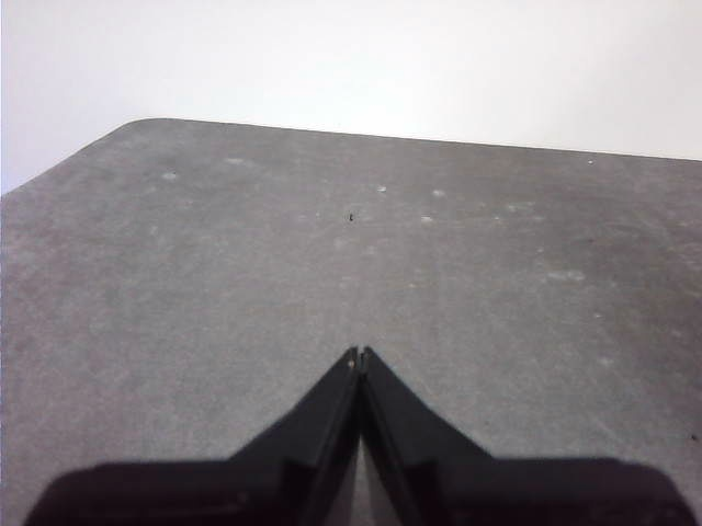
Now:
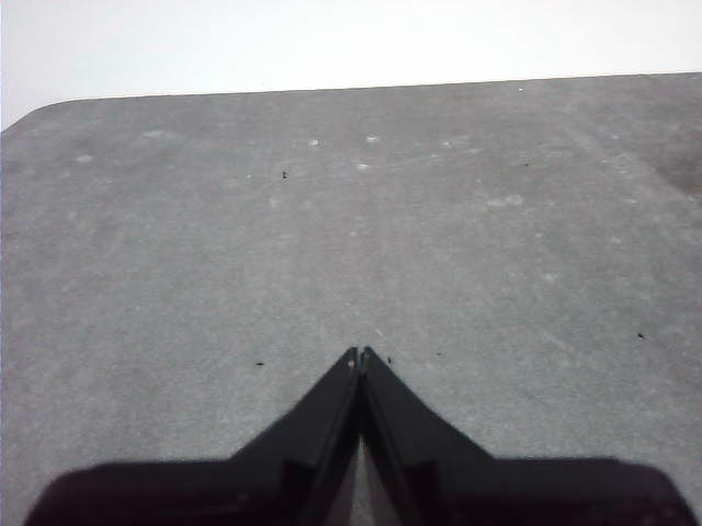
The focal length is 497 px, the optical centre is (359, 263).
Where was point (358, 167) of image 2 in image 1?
[421, 219]
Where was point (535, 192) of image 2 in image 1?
[597, 270]
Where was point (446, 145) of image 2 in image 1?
[511, 209]
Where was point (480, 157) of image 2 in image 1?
[544, 226]
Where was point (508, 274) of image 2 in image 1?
[563, 351]
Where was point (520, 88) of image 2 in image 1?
[590, 160]
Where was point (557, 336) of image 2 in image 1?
[608, 425]
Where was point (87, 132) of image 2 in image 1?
[174, 150]
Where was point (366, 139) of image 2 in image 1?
[433, 192]
